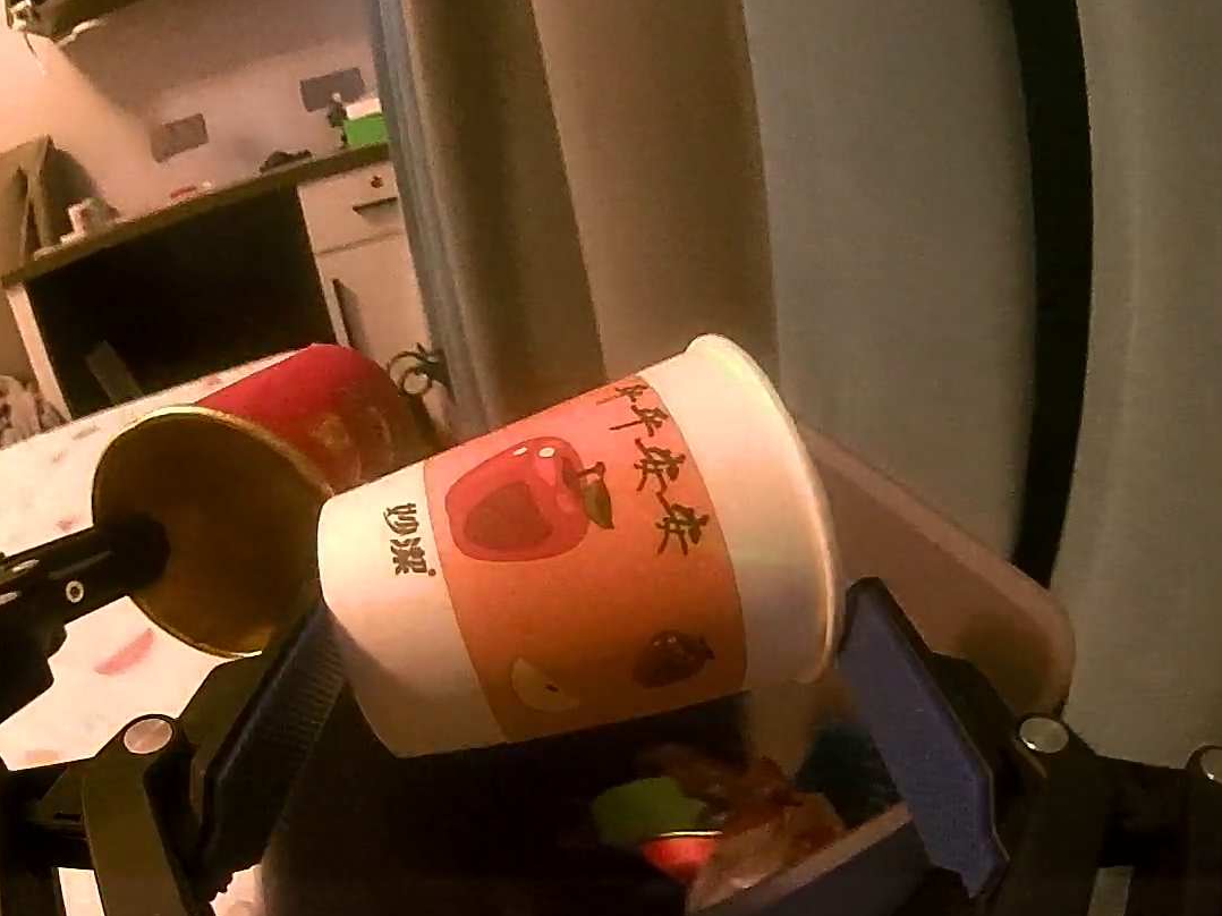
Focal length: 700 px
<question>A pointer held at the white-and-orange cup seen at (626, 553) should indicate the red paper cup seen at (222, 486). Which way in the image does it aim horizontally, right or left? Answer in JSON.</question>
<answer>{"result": "left"}</answer>
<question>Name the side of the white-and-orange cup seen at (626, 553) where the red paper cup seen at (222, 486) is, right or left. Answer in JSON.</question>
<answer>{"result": "left"}</answer>
